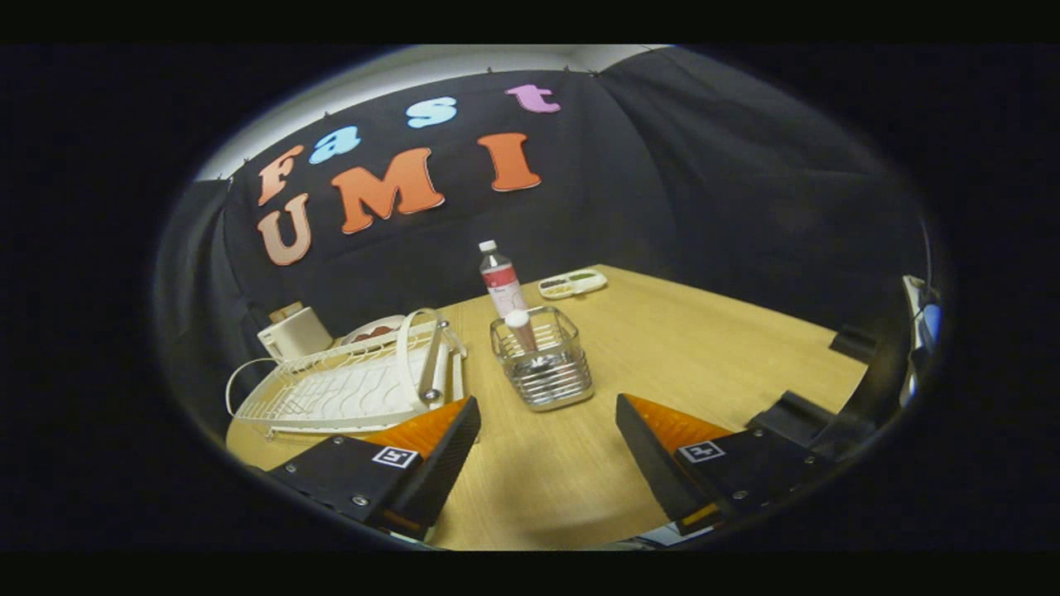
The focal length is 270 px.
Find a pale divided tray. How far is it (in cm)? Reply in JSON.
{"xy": [572, 285], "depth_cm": 59.6}
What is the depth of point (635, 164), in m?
0.756
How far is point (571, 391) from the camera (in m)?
0.239
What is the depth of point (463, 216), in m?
0.726
